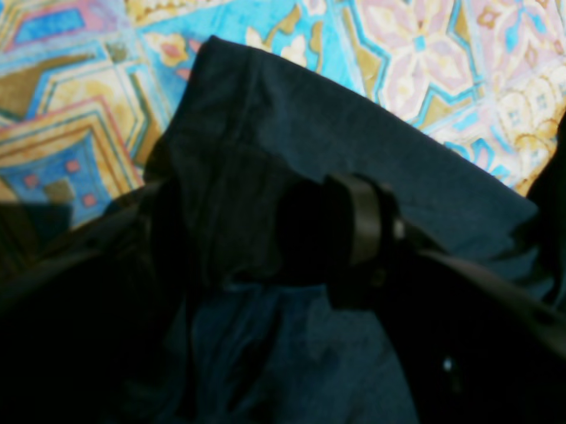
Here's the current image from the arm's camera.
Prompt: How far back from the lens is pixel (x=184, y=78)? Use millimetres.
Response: 121 mm

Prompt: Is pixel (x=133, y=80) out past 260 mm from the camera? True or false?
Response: false

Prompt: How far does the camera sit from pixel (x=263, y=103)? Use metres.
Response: 0.115 m

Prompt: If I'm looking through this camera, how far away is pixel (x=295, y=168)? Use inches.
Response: 4.7 in

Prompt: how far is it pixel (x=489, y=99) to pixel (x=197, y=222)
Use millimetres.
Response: 186 mm

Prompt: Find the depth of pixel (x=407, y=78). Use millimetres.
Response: 167 mm

